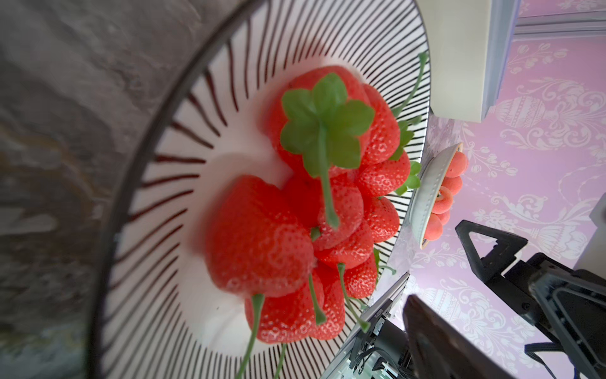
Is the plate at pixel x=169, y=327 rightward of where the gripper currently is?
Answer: No.
